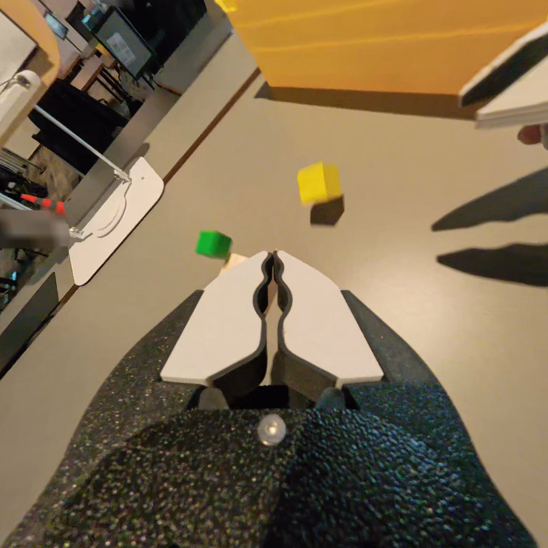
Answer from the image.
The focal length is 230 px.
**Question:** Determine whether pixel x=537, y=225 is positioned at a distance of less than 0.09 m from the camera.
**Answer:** nope

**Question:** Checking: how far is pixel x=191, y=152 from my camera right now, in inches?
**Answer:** Its depth is about 14.9 in.

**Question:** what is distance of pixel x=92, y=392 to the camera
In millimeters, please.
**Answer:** It's roughly 283 mm from the lens.

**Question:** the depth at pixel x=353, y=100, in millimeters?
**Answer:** Somewhere near 253 mm.

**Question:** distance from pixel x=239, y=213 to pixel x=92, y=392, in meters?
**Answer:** approx 0.285 m

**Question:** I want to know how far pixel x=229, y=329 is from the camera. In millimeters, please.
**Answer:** Approximately 78 mm.

